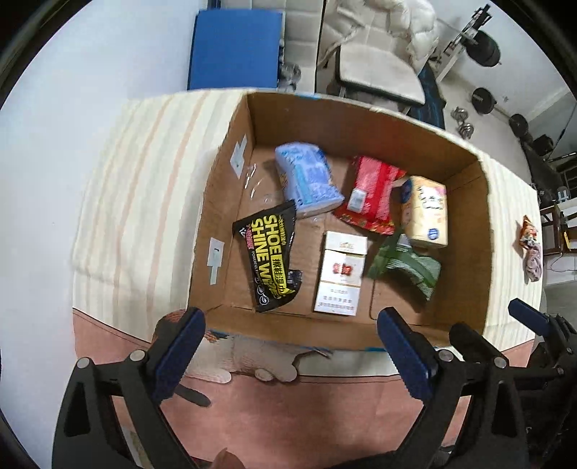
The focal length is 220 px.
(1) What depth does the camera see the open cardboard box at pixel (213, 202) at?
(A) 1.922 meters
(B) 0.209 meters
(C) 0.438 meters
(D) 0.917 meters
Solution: (B) 0.209 meters
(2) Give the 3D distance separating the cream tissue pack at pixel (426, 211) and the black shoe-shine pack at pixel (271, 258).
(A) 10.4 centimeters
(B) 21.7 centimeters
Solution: (B) 21.7 centimeters
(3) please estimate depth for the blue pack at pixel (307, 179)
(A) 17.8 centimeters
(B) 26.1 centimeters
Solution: (B) 26.1 centimeters
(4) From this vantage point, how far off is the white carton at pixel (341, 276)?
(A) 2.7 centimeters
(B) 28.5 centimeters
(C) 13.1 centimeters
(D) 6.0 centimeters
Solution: (B) 28.5 centimeters
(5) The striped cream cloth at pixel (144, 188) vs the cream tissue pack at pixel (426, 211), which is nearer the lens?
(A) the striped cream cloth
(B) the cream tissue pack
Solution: (B) the cream tissue pack
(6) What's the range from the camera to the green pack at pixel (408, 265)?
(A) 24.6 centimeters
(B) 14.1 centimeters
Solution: (A) 24.6 centimeters
